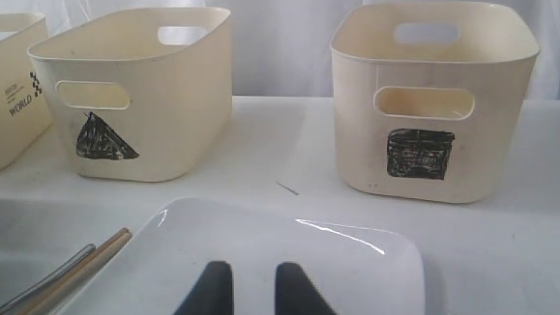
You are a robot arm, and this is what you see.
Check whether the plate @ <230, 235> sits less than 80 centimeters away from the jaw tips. yes
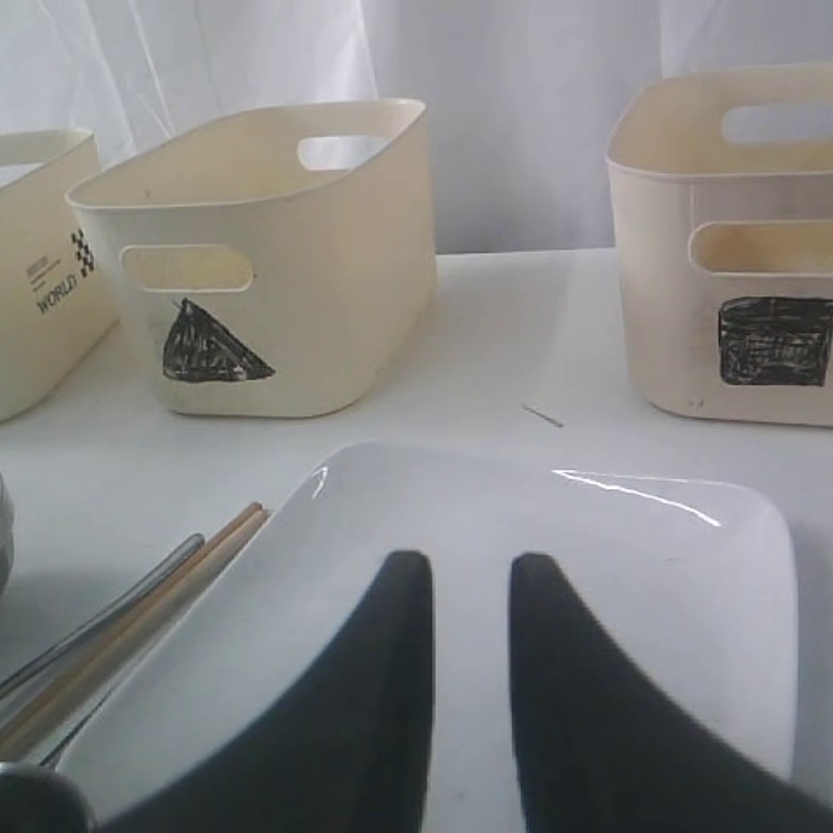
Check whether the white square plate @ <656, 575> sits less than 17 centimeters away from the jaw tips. no
